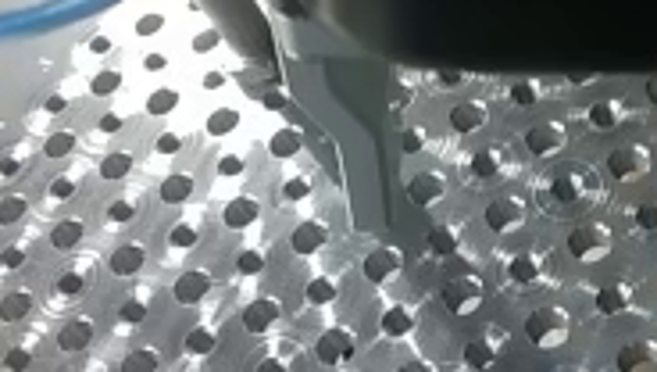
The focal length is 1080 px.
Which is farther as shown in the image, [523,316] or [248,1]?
[248,1]

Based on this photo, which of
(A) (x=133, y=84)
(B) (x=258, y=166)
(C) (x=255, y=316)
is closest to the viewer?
(C) (x=255, y=316)

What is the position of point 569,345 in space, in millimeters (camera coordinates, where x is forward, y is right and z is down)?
(206, 46, 31)

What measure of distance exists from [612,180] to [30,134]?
15.3cm

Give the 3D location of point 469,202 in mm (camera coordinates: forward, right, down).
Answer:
(232, 30, 4)

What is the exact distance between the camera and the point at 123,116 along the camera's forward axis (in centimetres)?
28.5

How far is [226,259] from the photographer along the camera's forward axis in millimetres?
249

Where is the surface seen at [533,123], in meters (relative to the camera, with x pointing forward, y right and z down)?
(0.235, 0.045, -0.014)

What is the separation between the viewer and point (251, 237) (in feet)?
0.820

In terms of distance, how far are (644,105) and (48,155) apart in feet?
0.495

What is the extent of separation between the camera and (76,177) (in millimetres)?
280

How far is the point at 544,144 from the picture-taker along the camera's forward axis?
23.2 cm

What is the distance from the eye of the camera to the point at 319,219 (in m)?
0.245

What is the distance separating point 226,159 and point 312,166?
2.3 centimetres

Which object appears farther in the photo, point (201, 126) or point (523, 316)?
point (201, 126)

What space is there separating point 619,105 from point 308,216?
73 mm

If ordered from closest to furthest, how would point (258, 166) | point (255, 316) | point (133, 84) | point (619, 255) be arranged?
point (619, 255) → point (255, 316) → point (258, 166) → point (133, 84)

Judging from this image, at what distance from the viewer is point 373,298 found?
229 mm

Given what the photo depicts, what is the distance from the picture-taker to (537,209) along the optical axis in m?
0.224

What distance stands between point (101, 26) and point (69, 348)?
95 millimetres

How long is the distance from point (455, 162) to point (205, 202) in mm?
61

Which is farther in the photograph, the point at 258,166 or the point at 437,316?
the point at 258,166

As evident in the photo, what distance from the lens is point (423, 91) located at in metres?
0.252
